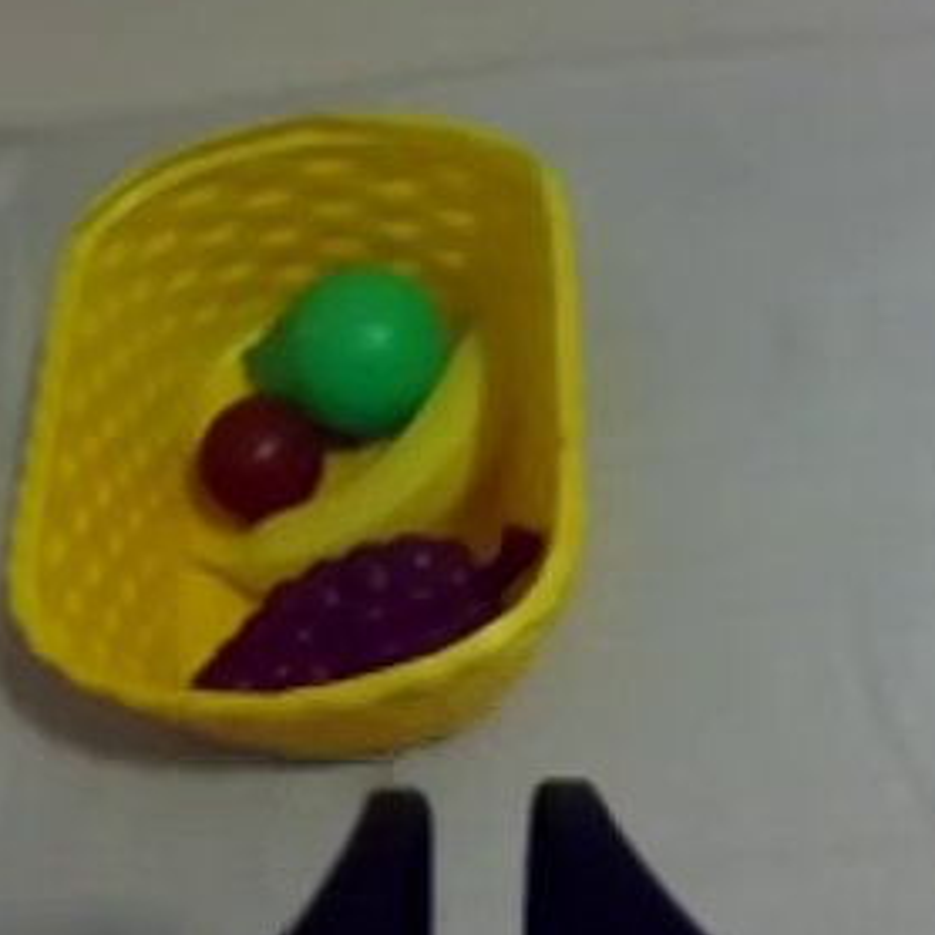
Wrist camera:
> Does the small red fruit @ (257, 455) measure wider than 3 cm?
Yes
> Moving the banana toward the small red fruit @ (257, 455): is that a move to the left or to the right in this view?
Left
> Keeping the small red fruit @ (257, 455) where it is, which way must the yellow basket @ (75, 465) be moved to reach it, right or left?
Right
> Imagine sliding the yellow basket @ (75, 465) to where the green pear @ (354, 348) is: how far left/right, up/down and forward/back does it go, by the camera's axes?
Right 10.2 cm, up 4.5 cm, forward 3.3 cm
